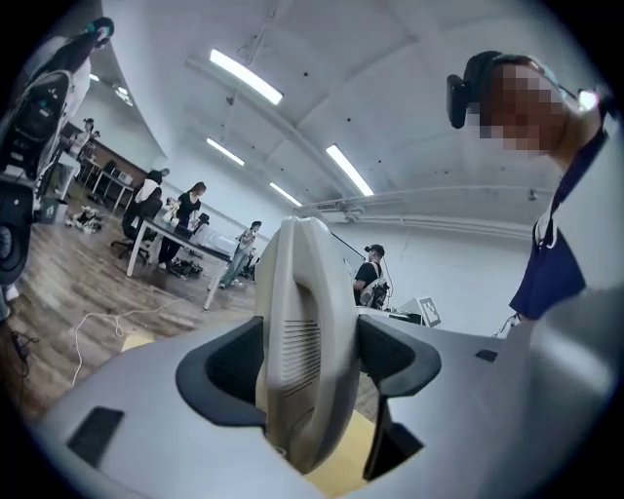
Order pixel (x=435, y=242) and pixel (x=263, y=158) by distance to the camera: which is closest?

Pixel (x=435, y=242).

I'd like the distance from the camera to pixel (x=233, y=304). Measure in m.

Approximately 2.39 meters.

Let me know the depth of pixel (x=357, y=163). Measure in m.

Approximately 3.22 meters.

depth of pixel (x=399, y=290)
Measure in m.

Approximately 2.90 meters.

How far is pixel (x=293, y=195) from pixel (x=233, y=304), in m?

Approximately 4.27 meters.

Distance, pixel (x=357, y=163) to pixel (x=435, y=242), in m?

Approximately 2.59 meters.

